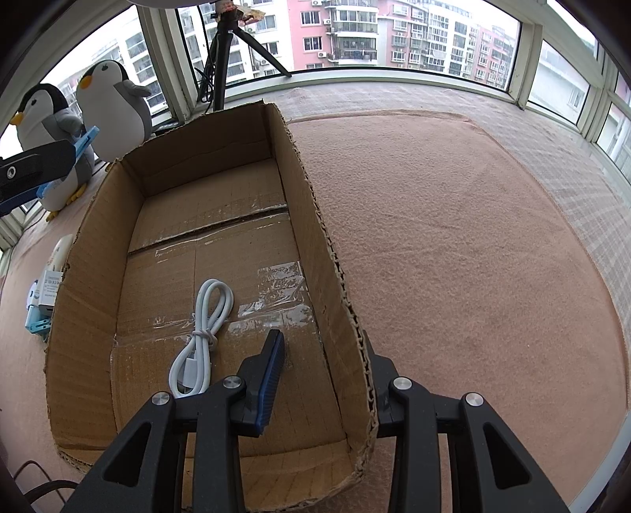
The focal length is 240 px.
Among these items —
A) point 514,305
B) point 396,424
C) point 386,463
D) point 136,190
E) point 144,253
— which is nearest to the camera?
point 396,424

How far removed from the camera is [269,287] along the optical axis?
0.484ft

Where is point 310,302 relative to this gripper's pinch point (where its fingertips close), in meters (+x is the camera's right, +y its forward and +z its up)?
(-0.004, 0.010, 0.021)

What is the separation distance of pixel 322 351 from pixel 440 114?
1.241 ft

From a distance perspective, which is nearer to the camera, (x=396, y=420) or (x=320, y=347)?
(x=396, y=420)

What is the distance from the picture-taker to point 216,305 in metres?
0.14

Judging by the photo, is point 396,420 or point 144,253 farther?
point 144,253

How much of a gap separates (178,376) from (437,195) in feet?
0.76

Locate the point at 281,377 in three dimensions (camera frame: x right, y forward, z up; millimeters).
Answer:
(-18, 118, -53)

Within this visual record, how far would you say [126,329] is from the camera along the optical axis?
0.14 m

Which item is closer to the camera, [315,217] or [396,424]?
[396,424]

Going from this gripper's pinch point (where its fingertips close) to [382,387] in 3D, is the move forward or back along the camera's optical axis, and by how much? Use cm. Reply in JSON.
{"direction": "back", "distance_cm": 5.5}

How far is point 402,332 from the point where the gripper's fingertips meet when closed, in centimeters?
4.9

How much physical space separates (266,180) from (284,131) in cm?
6.4

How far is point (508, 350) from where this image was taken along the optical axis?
117mm

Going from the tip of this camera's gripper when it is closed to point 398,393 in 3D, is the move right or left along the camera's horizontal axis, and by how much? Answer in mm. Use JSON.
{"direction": "right", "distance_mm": 26}

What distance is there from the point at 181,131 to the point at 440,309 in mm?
255

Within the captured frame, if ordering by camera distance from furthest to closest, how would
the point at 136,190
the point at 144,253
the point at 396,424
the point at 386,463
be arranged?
1. the point at 136,190
2. the point at 144,253
3. the point at 386,463
4. the point at 396,424

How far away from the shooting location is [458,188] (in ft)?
0.62

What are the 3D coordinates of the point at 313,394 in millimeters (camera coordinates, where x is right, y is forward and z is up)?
(-1, 113, -61)

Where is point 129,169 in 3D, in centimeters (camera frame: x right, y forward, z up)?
(-18.7, 17.5, 10.5)

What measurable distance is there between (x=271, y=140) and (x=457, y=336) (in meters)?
0.22

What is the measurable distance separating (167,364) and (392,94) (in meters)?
0.49

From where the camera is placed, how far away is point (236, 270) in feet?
0.51

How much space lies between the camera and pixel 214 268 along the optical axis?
0.517 ft

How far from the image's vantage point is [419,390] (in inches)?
2.76

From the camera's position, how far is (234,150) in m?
0.20
